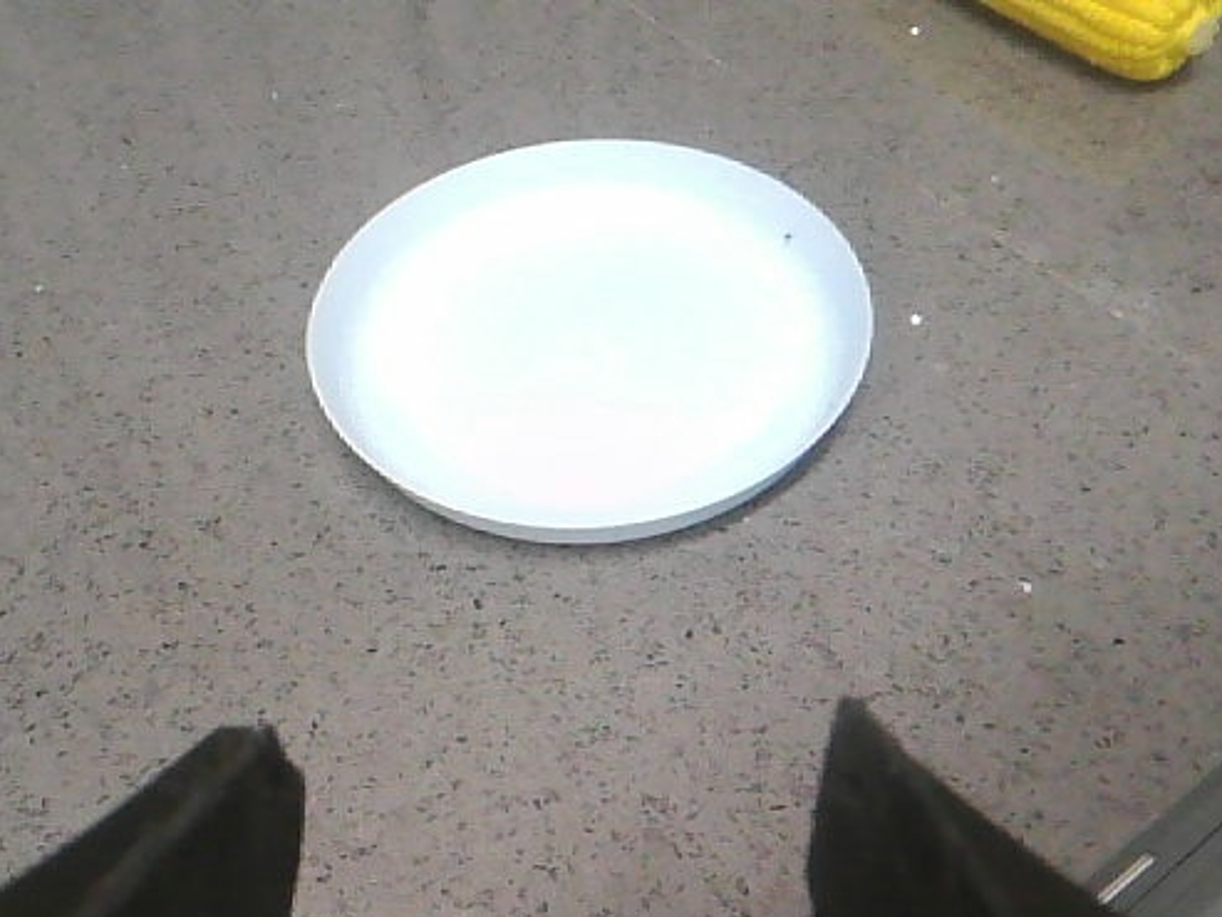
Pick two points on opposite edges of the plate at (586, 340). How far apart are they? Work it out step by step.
True size: about 18.2 cm
Edges: (308, 342), (868, 342)
Size in pixels = 868 - 308 = 560 px
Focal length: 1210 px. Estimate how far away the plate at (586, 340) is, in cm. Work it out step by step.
Depth = focal length * true size / size in pixels = 1210 * 18.2 / 560 = 39.3 cm
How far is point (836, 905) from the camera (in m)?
0.114
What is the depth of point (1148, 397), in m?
0.387
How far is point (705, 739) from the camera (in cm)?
32.3
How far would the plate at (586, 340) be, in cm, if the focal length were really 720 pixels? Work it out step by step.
Depth = focal length * true size / size in pixels = 720 * 18.2 / 560 = 23.4 cm
